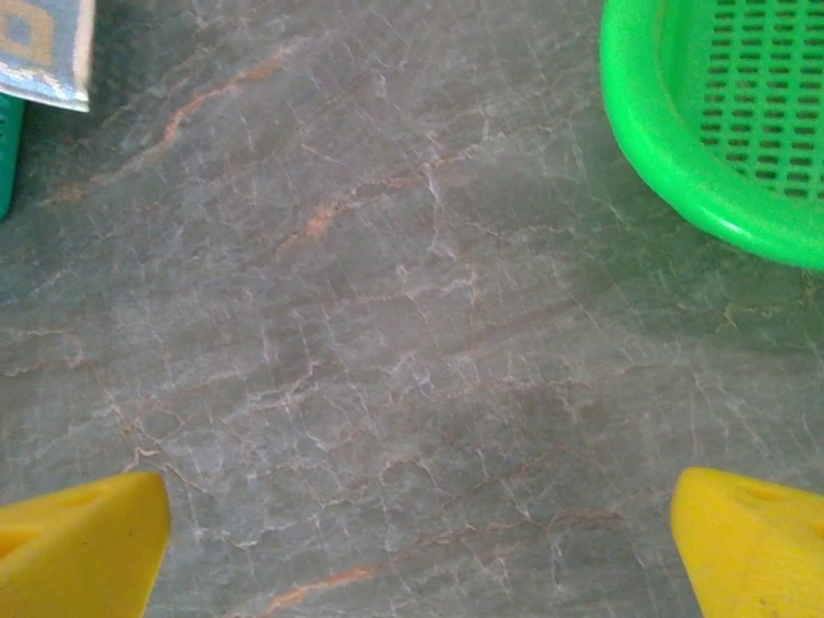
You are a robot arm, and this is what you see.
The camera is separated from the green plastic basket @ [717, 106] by 21.7 centimeters.
